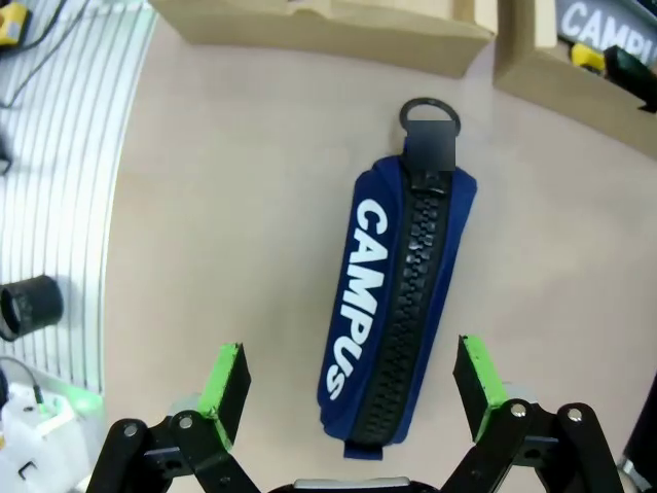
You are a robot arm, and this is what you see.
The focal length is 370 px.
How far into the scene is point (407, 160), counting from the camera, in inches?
8.7 inches.
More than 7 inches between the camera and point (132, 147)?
Yes.
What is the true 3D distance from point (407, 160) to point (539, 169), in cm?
14.8 centimetres.
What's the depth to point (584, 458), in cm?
6.4 centimetres.
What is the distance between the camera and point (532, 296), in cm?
29.2 centimetres.
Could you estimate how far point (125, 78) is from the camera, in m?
0.433 metres.
